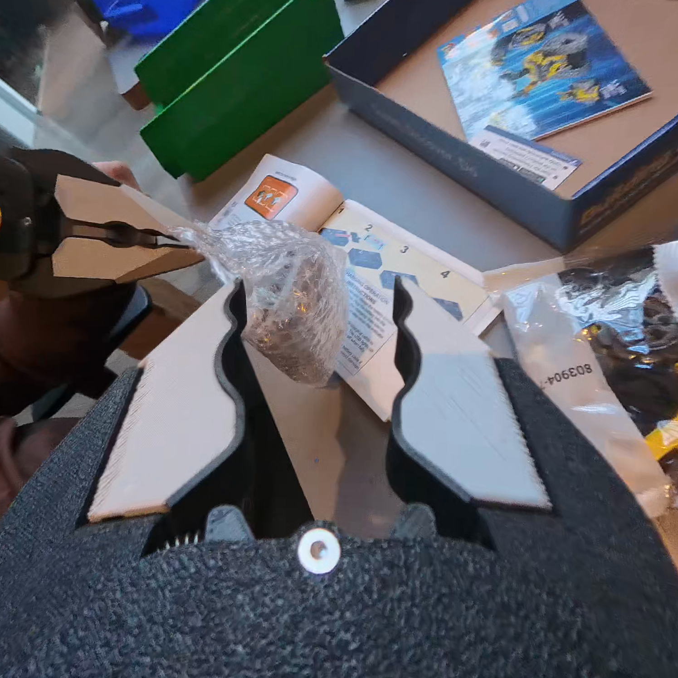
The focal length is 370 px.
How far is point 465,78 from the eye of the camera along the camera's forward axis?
0.355 metres

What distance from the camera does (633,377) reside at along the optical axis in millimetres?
193

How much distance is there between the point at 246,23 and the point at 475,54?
377 millimetres

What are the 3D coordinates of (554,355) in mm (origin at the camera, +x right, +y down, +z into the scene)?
(119, 7, 209)

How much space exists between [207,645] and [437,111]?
1.406 feet

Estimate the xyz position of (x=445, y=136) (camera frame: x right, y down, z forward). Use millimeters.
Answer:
(81, -159, 277)

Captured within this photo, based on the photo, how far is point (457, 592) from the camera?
0.166 feet

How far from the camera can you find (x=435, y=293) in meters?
0.291

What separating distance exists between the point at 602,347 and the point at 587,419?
40mm

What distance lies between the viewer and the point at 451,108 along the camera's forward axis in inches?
13.86

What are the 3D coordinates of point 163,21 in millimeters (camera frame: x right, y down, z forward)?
(-299, -540, 569)

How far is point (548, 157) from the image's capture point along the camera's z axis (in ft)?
0.947

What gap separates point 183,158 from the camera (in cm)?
46.7

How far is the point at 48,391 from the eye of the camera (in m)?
0.472

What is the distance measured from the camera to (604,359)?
0.657ft

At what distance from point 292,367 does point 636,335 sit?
0.592 feet
